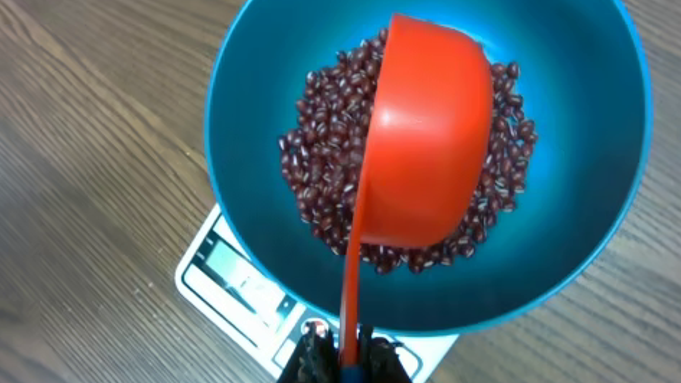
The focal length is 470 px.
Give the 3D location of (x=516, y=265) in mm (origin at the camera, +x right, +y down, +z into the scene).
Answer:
(74, 31, 194)

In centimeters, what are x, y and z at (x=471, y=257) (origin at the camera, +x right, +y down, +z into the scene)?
(6.2, 3.1, 21.7)

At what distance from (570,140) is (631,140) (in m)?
0.04

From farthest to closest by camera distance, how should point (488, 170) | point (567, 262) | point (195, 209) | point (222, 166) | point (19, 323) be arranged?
1. point (19, 323)
2. point (195, 209)
3. point (488, 170)
4. point (222, 166)
5. point (567, 262)

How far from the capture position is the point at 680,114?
24.4cm

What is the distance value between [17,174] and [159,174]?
4.43 inches

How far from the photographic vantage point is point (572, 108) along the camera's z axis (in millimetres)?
200

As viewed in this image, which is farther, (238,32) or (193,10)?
(193,10)

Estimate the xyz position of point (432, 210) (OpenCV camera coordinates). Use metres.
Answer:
(0.022, 0.005, 0.110)

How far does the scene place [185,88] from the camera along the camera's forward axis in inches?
12.40

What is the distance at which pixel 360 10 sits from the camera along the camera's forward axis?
9.07 inches

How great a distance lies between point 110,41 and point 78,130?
2.62 inches

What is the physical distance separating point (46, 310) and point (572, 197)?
330 mm

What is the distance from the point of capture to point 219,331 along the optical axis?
29.0 centimetres

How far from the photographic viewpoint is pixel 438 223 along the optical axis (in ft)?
0.37

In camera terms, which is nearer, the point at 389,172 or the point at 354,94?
the point at 389,172

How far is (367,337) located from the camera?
0.291ft

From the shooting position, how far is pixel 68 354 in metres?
0.31

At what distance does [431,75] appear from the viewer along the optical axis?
104mm

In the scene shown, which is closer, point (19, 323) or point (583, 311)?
point (583, 311)

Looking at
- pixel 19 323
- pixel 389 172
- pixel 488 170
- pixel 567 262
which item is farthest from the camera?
pixel 19 323

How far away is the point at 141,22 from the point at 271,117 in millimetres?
166
